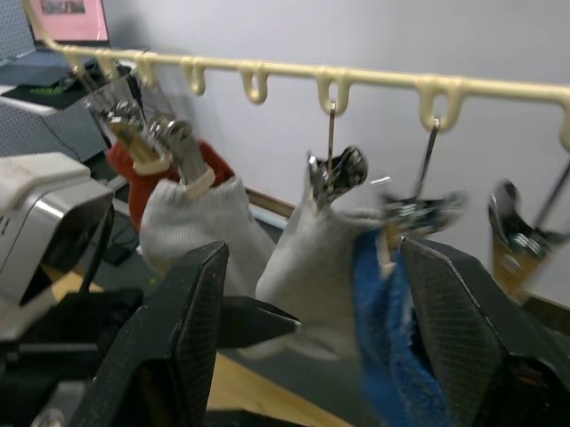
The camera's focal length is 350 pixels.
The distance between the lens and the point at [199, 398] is 0.071 meters.
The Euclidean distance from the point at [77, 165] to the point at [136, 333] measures 0.105 meters.
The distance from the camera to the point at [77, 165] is 0.142 meters.
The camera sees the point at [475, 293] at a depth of 0.070 meters.
